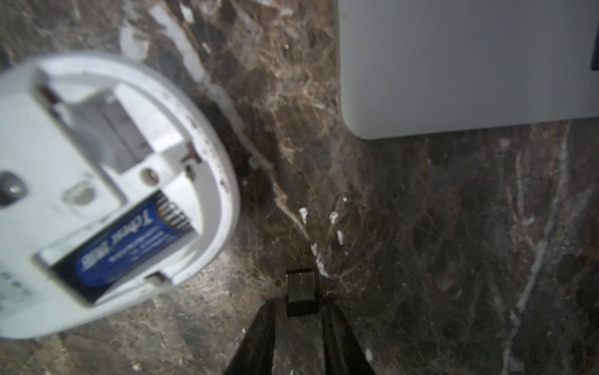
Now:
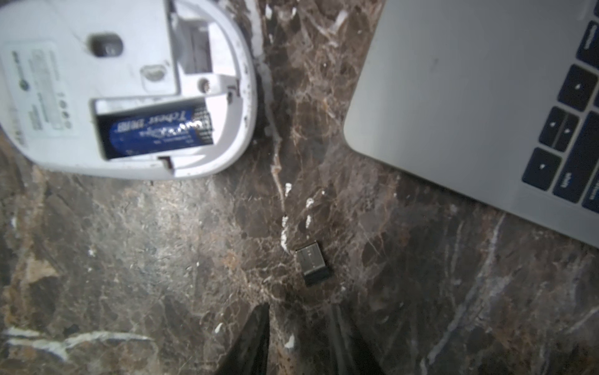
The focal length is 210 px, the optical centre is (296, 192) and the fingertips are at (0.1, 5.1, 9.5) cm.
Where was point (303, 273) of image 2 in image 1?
[356, 289]
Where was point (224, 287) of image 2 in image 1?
[281, 339]
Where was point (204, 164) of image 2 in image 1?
[199, 256]
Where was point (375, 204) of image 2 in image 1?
[410, 182]
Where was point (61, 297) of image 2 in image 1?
out of view
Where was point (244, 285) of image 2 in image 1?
[299, 328]
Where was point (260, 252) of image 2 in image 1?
[302, 290]
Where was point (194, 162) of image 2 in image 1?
[188, 262]
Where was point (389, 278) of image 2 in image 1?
[451, 252]
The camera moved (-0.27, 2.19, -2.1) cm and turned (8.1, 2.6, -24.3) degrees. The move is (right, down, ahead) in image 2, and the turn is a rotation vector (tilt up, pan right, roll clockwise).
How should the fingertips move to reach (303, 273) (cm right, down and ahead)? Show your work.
Same point in image 1: (356, 289)
Lens distortion: small
Corrected for the turn = (356, 289) rotated by (-8.1, -2.6, 24.3) degrees = (296, 342)
Shift in y = 342 - 273 = 69 px
Pixels from centre = 342 - 192 = 150 px
Depth = (focal length × move down - pixels from centre × move ahead) / shift = (210 × 2.19 - 150 × (-2.1)) / 69 = (459.9 - (-315)) / 69 = 774.9 / 69 = 11.2 cm
Right of the camera ≈ 0.4 cm
Down from the camera ≈ 4.0 cm
Offset = (right, down, depth) - fingertips = (0.4, 4.0, 11.2) - (0.1, 5.1, 9.5) = (0.3, -1.1, 1.7) cm
Would the fingertips close on that exact spot? no
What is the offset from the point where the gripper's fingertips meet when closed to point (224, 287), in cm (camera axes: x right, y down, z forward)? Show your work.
Same point in image 1: (281, 339)
Lens distortion: small
Corrected for the turn = (281, 339) rotated by (-8.1, -2.6, 24.3) degrees = (196, 365)
Shift in y = 365 - 287 = 78 px
Pixels from centre = 365 - 192 = 173 px
Depth = (focal length × move down - pixels from centre × move ahead) / shift = (210 × 2.19 - 173 × (-2.1)) / 78 = (459.9 - (-363.3)) / 78 = 823.2 / 78 = 10.6 cm
Right of the camera ≈ -3.6 cm
Down from the camera ≈ 4.5 cm
Offset = (right, down, depth) - fingertips = (-3.6, 4.5, 10.6) - (0.1, 5.1, 9.5) = (-3.7, -0.6, 1.1) cm
Would the fingertips close on that exact spot? maybe
